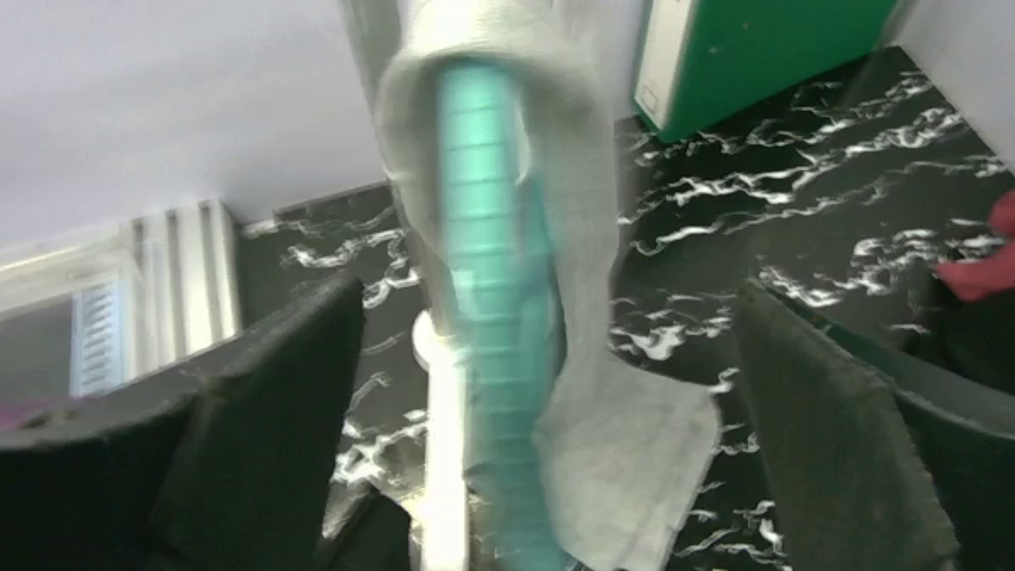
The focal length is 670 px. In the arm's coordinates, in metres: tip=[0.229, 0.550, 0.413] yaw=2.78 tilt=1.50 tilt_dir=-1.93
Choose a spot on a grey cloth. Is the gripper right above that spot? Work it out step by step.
Grey cloth: at (624, 435)
Going straight down, the gripper lands at: (542, 559)
Error right in the image ≈ 0.064 m
Error up in the image ≈ 0.086 m
Image right, in the arm's axes = (cos(yaw), sin(yaw)) = (cos(2.78), sin(2.78)) = (-0.935, 0.354)
Image up, in the arm's axes = (-sin(yaw), cos(yaw)) = (-0.354, -0.935)
Move = error right × image right + error up × image up = 0.064 × (-0.935, 0.354) + 0.086 × (-0.354, -0.935) = (-0.090, -0.058) m
Target = tip + move = (0.229, 0.550) + (-0.090, -0.058) = (0.139, 0.492) m
Distance to move = √((-0.090)² + (-0.058)²) = 0.107 m
Lined up (within 0.02 m)? 0.107 ≥ 0.02, so no
